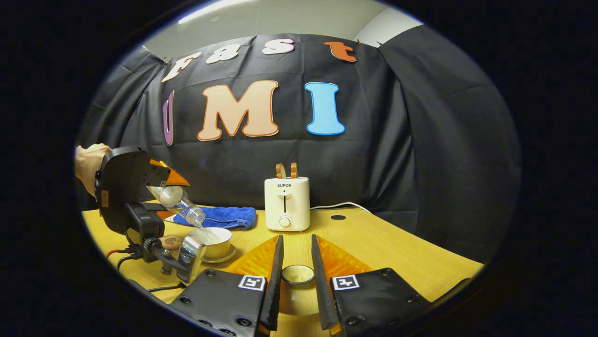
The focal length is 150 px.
Would the white toaster be too wide for fingers opened to 0.3 m?
Options: Yes | No

No

If we moved the round coaster located at x=208, y=260 instead of the camera, which way sideways would it need to go to be horizontally centred in the photo?
Options: right | left

right

To be placed on the white toaster, does the round coaster located at x=208, y=260 have to go down or up in the frame?
Options: down | up

up

Would carrying the white toaster to the round coaster located at x=208, y=260 move it farther from the camera or closer to the camera?
Options: closer | farther

closer

The blue towel located at x=231, y=218 stays put while the round coaster located at x=208, y=260 is moved to it. Is that move closer to the camera or farther from the camera?
Options: closer | farther

farther

